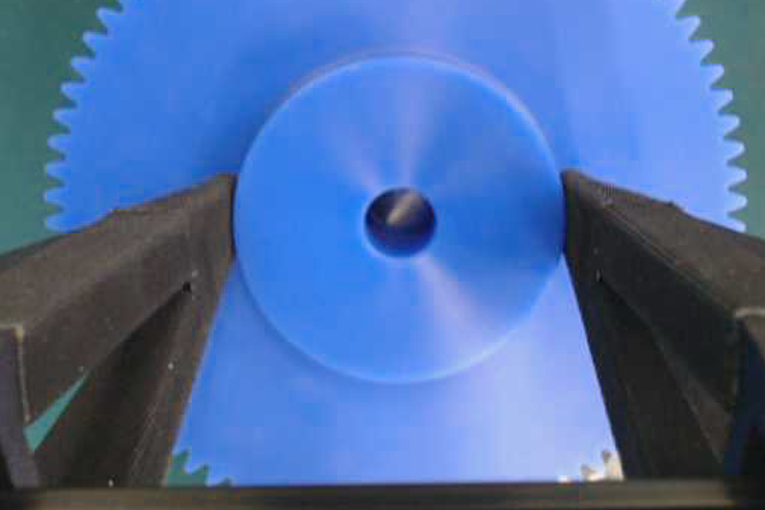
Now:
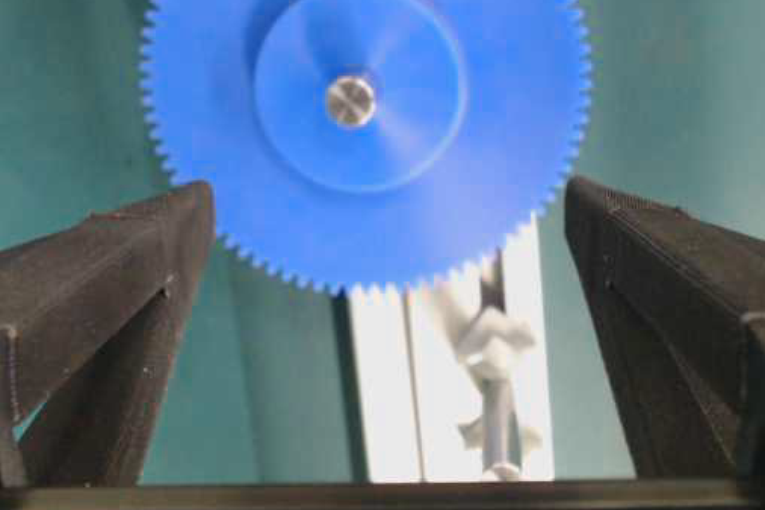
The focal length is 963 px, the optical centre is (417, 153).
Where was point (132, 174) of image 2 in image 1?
hidden
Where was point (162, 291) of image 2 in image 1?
on the gripper
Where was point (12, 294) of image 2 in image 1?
on the gripper
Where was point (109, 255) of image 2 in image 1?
on the gripper
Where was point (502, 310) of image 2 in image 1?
hidden
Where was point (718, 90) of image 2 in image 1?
out of view
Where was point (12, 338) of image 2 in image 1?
on the gripper
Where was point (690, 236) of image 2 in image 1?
on the gripper
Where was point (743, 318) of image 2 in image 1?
on the gripper
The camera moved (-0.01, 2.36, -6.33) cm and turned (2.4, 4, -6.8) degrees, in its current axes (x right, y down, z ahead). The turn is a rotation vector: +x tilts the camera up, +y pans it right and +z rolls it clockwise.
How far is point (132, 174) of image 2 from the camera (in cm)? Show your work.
Match in image 1: hidden, so can't triangulate
Estimated depth ≈ 34.0 cm
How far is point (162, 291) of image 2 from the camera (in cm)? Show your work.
Match in image 1: it moves with the camera, so can't triangulate
Estimated depth ≈ 14.5 cm
